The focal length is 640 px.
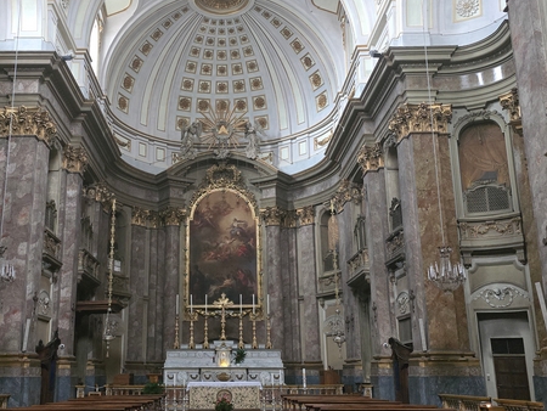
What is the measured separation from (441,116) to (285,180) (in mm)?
12171

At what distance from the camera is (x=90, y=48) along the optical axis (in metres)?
25.4

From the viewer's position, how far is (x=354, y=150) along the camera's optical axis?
23.2 meters

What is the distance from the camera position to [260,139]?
102 feet

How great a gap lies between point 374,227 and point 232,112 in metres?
13.2

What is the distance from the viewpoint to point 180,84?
3083cm

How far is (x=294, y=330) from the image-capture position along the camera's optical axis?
91.3 feet

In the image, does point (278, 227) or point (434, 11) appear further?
point (278, 227)

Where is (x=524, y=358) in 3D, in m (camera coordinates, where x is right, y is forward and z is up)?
(6.03, 16.23, -3.69)

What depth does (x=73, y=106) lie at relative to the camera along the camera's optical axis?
2014cm

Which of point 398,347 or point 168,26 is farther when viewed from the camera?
point 168,26

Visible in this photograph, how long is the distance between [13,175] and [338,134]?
12172mm

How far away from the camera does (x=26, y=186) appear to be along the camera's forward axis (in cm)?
1667

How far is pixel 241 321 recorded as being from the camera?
27.4m

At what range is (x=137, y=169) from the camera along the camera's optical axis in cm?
2826

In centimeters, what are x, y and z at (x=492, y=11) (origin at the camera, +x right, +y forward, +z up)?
(609, 1863, 543)

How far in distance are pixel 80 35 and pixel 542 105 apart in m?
15.9

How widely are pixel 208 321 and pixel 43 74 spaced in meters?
13.9

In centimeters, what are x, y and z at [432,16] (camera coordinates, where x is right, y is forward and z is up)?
(451, 1894, 544)

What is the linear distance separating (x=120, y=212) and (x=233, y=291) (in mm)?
6064

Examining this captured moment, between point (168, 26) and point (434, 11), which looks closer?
point (434, 11)
